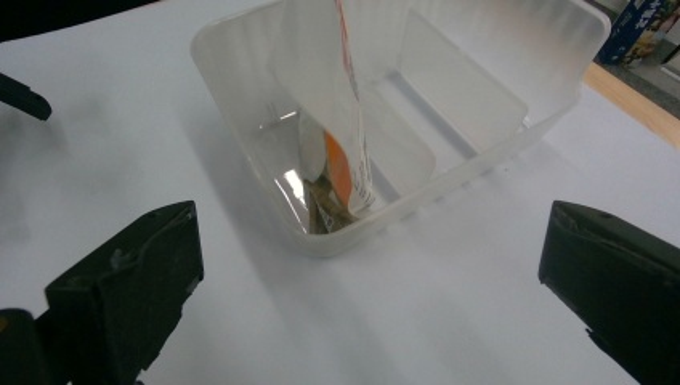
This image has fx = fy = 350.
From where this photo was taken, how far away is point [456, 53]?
Close to 0.248 metres.
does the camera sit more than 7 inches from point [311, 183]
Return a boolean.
True
